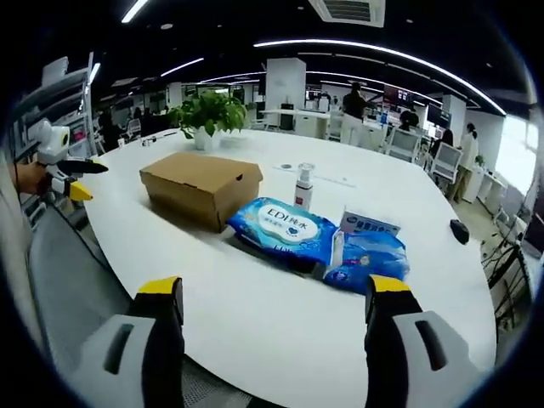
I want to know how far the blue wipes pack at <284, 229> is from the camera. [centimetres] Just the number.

29.3

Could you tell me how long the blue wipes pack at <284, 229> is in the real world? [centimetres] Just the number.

17.3

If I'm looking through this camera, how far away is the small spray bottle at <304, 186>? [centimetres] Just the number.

33.1

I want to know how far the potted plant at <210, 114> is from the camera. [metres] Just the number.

0.697

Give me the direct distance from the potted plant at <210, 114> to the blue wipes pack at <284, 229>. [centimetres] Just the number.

66.3

